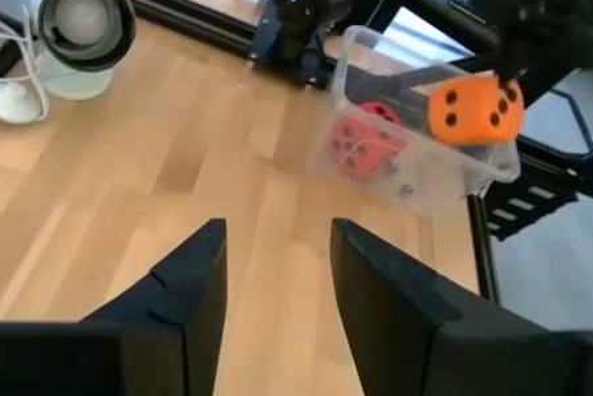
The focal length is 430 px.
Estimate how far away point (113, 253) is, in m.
0.477
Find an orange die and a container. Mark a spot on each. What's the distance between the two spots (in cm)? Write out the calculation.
Orange die: pixel (476, 110), depth ~ 52.7 cm
Container: pixel (377, 150), depth ~ 57.2 cm
Offset across the image ~ 11.9 cm
Depth offset = 57.2 - 52.7 = 4.5 cm
Straight-line distance = sqrt(offset across the image**2 + depth offset**2) = sqrt(11.9**2 + 4.5**2) = 12.7 cm
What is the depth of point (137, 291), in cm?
6.8
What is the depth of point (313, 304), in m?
0.515
